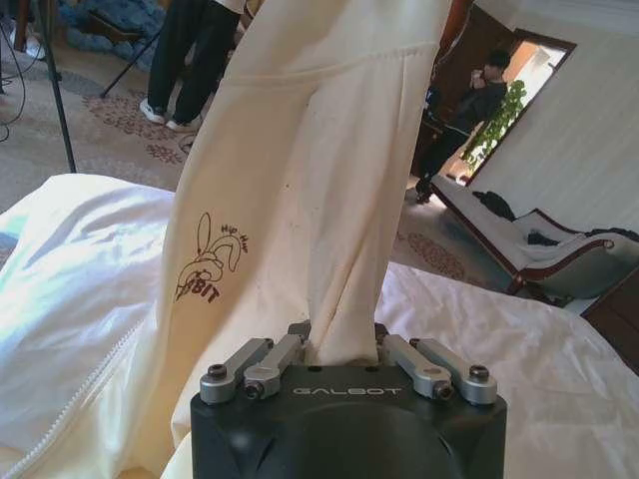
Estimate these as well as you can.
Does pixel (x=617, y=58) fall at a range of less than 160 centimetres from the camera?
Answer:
No
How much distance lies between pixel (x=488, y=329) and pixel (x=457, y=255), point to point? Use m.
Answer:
2.562
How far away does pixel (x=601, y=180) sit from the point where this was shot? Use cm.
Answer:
341.4
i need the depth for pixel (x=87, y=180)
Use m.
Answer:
0.736
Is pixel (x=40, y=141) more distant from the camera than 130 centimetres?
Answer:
Yes
